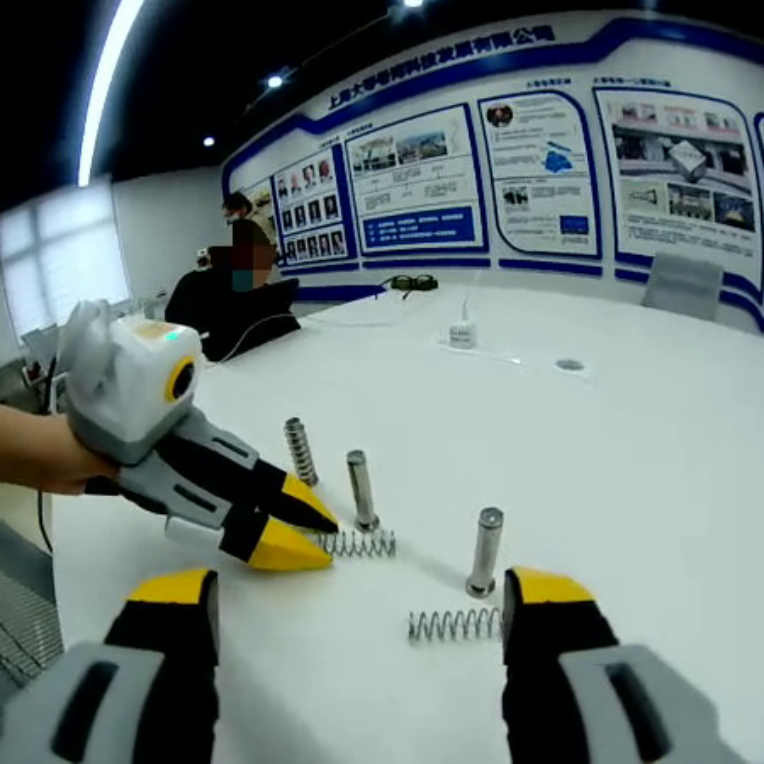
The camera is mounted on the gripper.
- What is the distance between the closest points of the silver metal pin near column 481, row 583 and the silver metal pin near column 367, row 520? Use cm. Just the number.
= 7.6
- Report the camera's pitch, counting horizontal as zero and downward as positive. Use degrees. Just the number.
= 22
